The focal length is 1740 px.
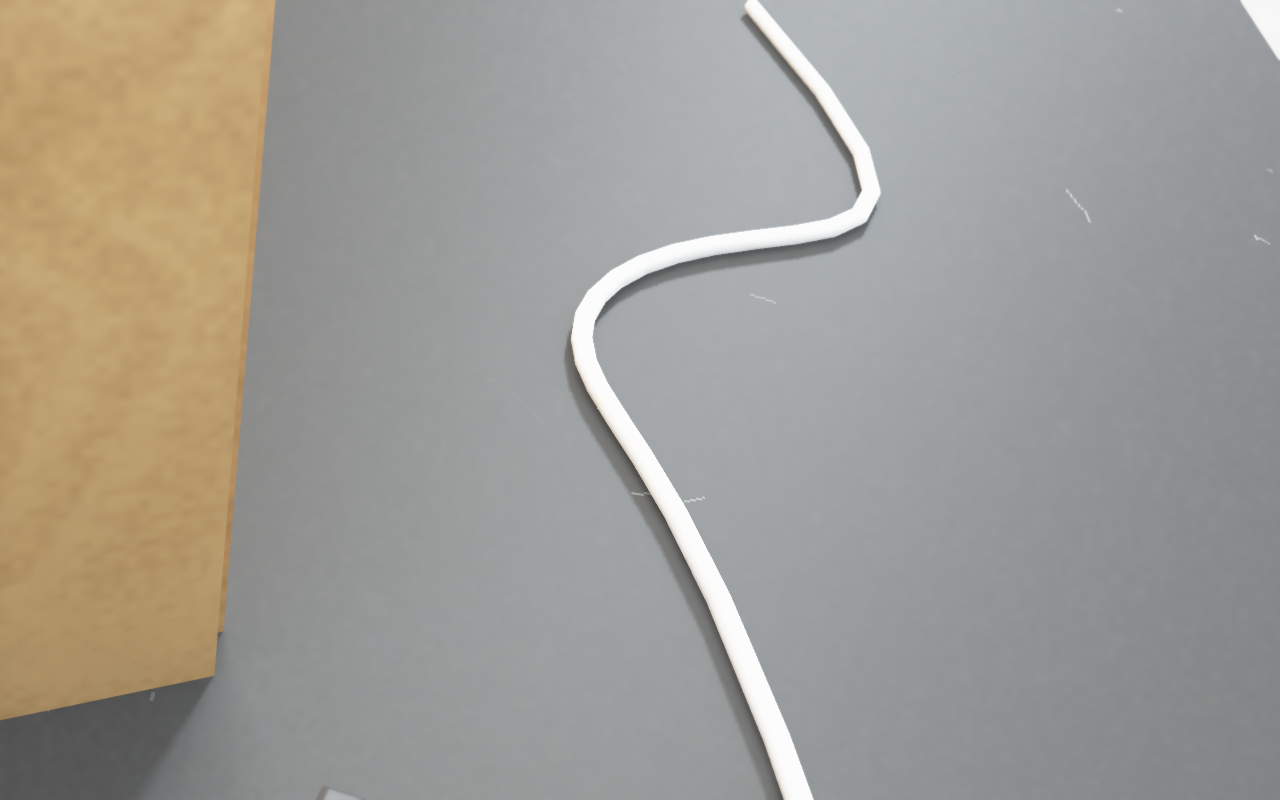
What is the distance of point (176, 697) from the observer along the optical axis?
23.8 cm

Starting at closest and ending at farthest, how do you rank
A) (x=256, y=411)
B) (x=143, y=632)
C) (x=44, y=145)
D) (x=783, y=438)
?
(x=44, y=145)
(x=143, y=632)
(x=256, y=411)
(x=783, y=438)

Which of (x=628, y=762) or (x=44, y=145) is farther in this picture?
(x=628, y=762)

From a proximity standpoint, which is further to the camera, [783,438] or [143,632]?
[783,438]

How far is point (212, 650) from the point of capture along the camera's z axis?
0.783ft

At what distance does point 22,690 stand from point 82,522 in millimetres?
29

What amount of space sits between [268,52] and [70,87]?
0.96 inches

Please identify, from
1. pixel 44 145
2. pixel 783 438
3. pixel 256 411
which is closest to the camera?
pixel 44 145

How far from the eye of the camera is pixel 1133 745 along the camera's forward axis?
0.268m

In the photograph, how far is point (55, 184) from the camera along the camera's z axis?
0.600ft

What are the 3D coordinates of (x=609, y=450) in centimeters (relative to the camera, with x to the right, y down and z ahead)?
(-0.5, 0.9, 29.9)

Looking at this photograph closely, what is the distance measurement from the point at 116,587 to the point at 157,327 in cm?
4.1

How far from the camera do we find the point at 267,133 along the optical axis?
0.356 meters

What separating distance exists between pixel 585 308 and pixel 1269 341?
0.153 m

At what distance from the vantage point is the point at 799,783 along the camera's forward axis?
24.3 cm

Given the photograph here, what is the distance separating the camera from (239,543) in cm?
26.3

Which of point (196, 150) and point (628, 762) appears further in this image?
point (628, 762)

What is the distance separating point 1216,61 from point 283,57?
263mm

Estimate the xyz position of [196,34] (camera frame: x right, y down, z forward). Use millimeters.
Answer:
(-46, -38, 179)

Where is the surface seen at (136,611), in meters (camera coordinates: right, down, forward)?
(-0.066, 0.028, 0.228)

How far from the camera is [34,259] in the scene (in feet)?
0.615

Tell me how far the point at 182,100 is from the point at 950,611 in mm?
156

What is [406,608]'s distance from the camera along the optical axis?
0.260m
